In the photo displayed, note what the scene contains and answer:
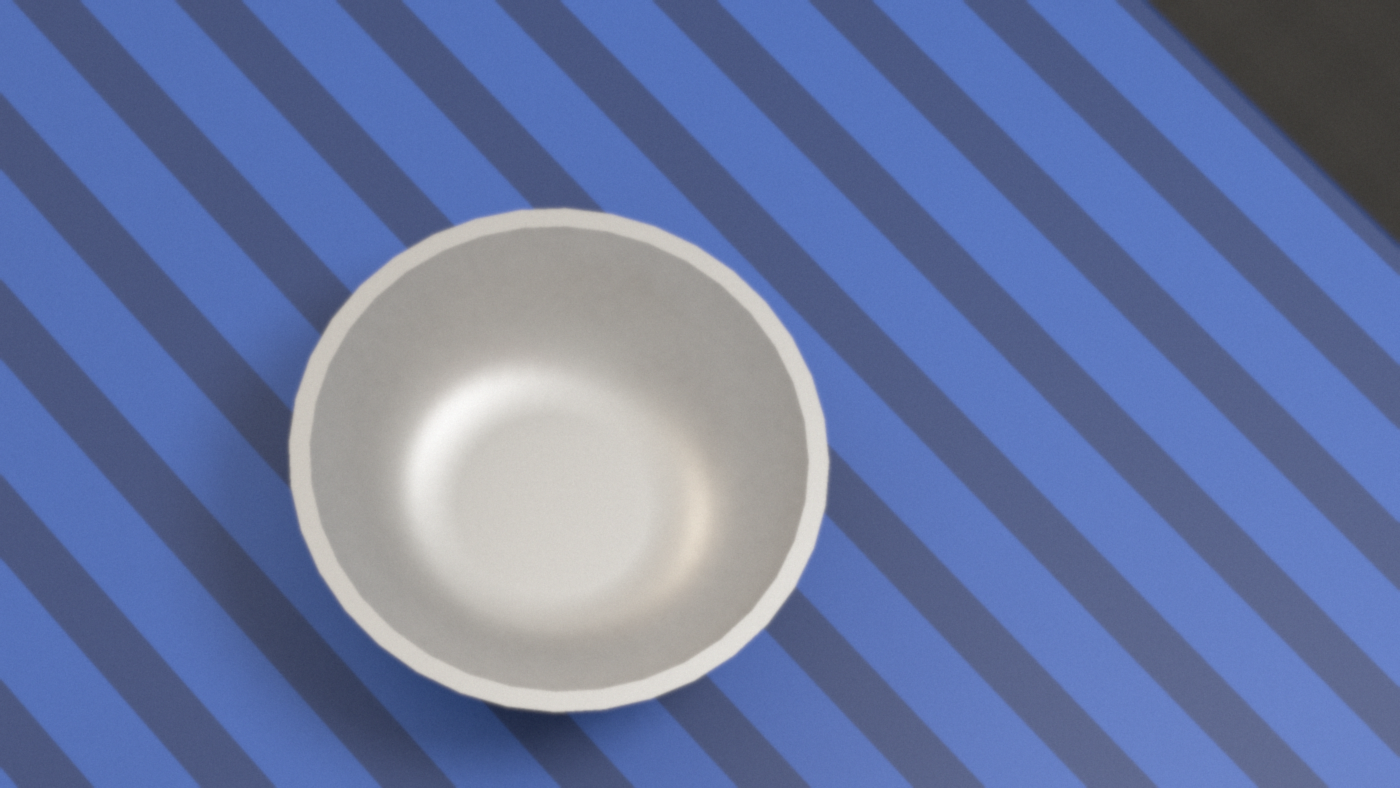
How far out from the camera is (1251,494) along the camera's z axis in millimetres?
524

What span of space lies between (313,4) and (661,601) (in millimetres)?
120

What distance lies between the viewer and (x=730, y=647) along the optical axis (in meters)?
0.479

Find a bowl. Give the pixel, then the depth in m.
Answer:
(558,460), 0.511 m

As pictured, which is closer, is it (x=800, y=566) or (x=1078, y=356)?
(x=800, y=566)

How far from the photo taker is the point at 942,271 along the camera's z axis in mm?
534

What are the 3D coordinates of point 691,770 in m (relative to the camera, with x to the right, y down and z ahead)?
(-0.001, 0.057, 0.498)

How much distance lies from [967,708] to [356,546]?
98 millimetres

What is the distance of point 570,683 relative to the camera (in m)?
0.486

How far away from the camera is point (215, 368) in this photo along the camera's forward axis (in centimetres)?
51.6

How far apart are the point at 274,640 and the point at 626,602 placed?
54 mm

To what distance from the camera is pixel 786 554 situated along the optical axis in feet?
1.594

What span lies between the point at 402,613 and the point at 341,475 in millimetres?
23

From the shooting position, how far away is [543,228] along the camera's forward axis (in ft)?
1.646

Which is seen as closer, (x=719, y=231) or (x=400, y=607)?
(x=400, y=607)

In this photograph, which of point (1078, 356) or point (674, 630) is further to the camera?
point (1078, 356)

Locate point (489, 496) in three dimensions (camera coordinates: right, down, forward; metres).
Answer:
(-0.033, 0.016, 0.508)

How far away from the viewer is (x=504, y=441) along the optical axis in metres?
0.511
